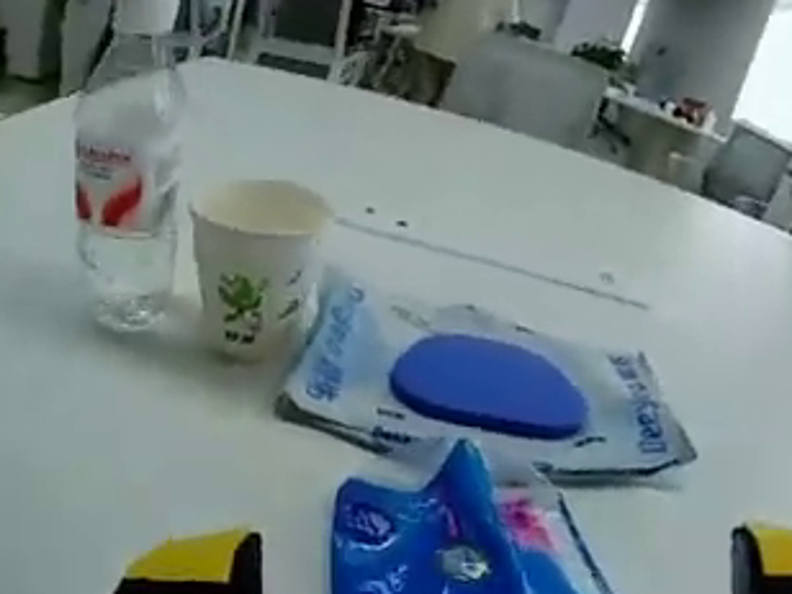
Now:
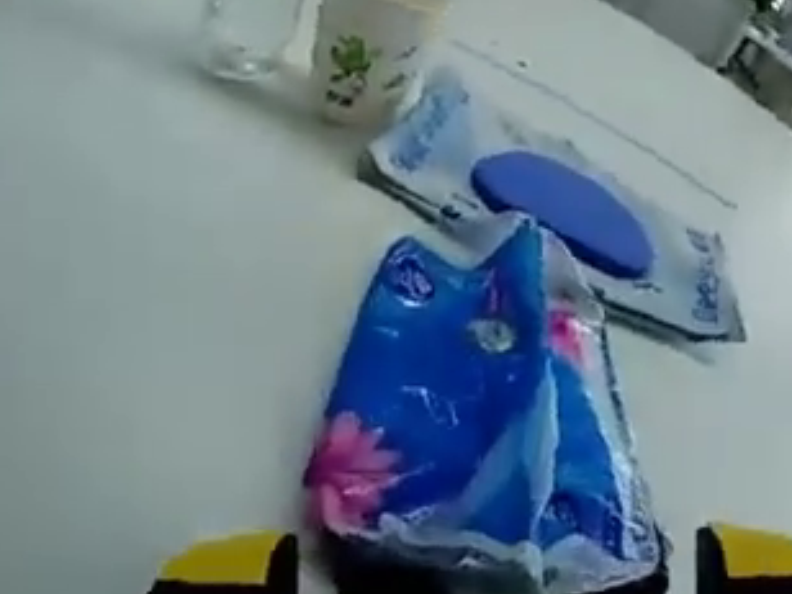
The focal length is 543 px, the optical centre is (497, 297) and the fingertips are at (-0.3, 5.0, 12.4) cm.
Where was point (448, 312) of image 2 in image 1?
[414, 546]
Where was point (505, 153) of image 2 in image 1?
[414, 345]
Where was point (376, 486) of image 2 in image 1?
out of view
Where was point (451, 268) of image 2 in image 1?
[401, 496]
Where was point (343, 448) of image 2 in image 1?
out of view
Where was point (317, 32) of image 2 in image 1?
[198, 268]
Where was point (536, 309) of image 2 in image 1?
[497, 529]
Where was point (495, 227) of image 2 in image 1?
[432, 449]
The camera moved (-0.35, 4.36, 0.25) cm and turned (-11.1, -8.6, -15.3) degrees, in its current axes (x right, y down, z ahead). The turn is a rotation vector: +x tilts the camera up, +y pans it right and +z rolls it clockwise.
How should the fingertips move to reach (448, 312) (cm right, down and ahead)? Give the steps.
Same point in image 1: (414, 546)
Lens distortion: too large to triangulate
Estimated depth ≈ 20.1 cm
Right of the camera = (x - centre x) × depth / focal length = (448 - 497) × 20.1 / 543 = -1.8 cm
Down from the camera = (y - centre y) × depth / focal length = (312 - 297) × 20.1 / 543 = 0.6 cm
From the fingertips = (right, down, depth) - fingertips = (-1.8, 0.6, 20.1) - (-0.3, 5.0, 12.4) = (-1.5, -4.4, 7.7) cm
Between the fingers? no
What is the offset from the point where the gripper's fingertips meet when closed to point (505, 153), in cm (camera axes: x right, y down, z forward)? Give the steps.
Same point in image 1: (414, 345)
Lens distortion: small
Without the rotation = (414, 345) rotated by (11.1, 8.6, 15.3) degrees = (500, 228)
Parallax in y = 228 - 153 = 75 px
Pixels from centre = 228 - 297 = -69 px
Depth = (focal length × move down - pixels from centre × move ahead) / parallax = (543 × 4.36 - (-69) × 0.25) / 75 = (2367.48 - (-17.25)) / 75 = 2384.73 / 75 = 31.8 cm
Right of the camera ≈ 0.5 cm
Down from the camera ≈ -8.7 cm
From the fingertips = (right, down, depth) - fingertips = (0.5, -8.7, 31.8) - (-0.3, 5.0, 12.4) = (0.8, -13.7, 19.4) cm
Between the fingers? no
